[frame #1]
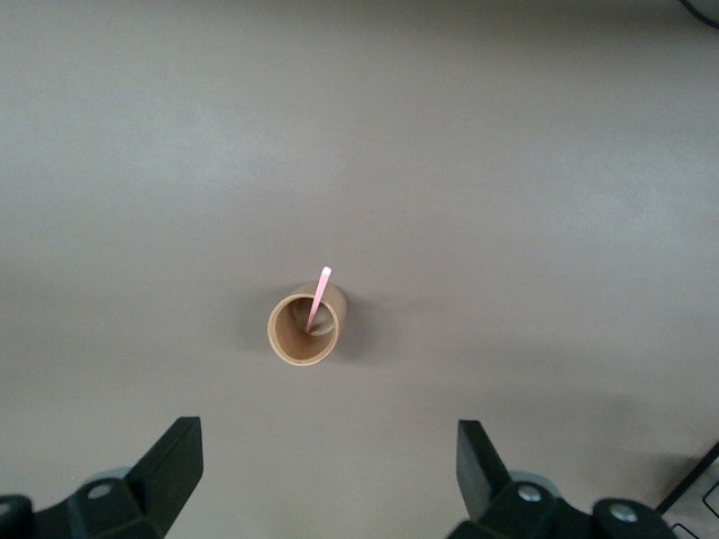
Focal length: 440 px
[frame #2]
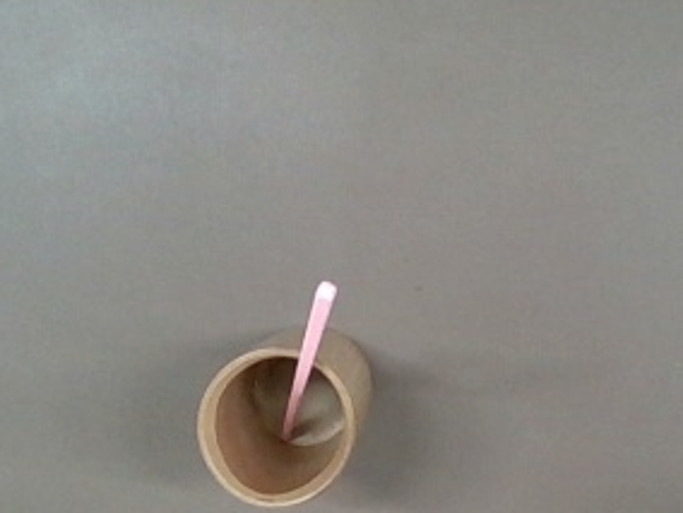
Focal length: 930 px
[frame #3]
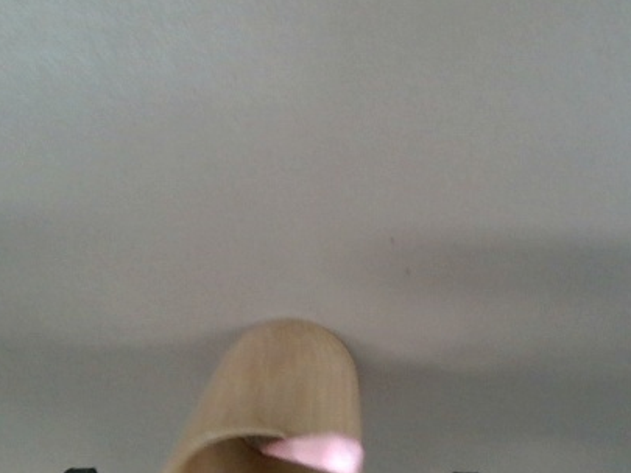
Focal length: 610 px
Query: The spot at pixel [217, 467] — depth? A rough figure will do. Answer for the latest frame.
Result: about 28 centimetres
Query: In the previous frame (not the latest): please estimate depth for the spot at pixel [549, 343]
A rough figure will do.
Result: about 58 centimetres
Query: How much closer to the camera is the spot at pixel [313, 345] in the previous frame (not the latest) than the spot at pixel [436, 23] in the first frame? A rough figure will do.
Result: 13 centimetres
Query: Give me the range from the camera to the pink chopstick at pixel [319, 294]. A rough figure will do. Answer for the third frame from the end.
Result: about 45 centimetres
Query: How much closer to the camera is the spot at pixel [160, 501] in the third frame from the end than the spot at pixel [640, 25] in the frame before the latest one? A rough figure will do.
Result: 44 centimetres
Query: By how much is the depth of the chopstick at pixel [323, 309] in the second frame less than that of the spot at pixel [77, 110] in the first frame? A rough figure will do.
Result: 19 centimetres
